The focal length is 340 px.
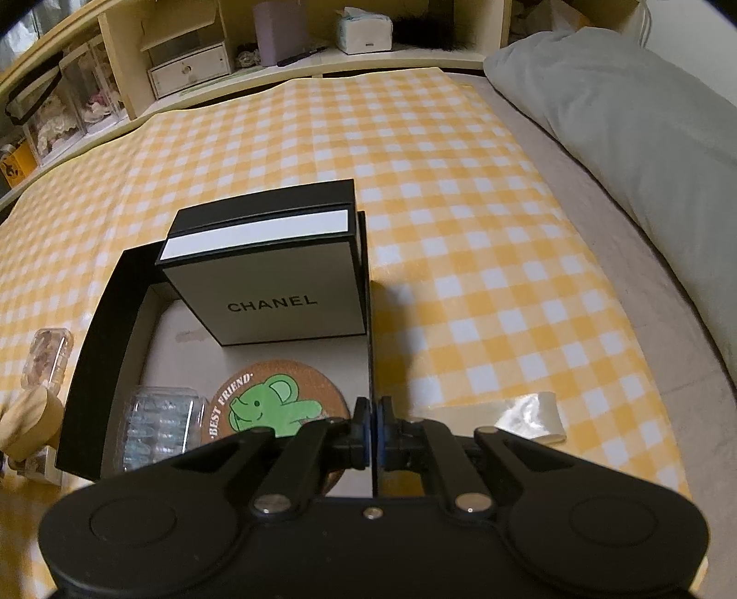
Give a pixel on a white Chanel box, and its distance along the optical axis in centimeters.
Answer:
[277,285], 17.8 centimeters

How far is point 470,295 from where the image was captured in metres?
0.242

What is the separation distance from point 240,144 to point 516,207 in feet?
1.085

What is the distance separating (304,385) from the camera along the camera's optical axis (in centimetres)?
20.4

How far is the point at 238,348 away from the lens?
0.743ft

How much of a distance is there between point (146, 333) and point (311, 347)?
0.142 metres

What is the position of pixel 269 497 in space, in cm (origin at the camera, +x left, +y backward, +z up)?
(1.9, -5.4, -3.3)

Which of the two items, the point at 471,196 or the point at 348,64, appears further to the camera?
the point at 348,64

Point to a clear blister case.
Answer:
[159, 424]

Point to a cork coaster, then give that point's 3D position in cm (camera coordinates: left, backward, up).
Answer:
[277,406], at (6.0, -19.6, -5.2)

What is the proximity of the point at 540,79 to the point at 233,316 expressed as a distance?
0.468 meters

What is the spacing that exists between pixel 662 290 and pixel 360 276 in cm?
29.1

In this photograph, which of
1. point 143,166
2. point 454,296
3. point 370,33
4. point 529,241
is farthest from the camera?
point 370,33

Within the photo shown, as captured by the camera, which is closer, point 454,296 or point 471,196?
point 454,296

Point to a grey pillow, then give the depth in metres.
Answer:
(622, 114), 0.260 metres

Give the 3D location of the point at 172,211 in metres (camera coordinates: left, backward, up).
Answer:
(0.222, -0.313, 0.117)

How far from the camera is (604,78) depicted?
283mm

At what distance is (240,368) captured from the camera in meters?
0.219

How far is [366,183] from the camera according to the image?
1.015ft

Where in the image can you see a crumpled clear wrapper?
[535, 415]

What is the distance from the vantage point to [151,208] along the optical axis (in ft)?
1.048

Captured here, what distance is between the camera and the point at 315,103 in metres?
0.397

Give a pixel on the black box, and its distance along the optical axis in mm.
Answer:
(92, 360), 172 mm
